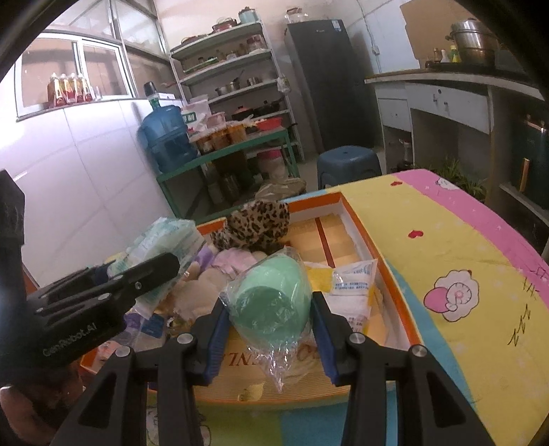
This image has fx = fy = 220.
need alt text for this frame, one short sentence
A black gripper holds a green item in clear plastic over a box of assorted goods in a kitchen.
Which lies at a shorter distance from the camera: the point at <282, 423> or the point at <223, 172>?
The point at <282, 423>
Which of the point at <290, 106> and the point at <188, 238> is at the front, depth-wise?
The point at <188, 238>
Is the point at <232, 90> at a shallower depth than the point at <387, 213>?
No
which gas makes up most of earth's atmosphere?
nitrogen
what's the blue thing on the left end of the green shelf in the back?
a large water jug
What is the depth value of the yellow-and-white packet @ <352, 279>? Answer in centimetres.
Around 14.6 cm
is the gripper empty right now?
no, it's holding something
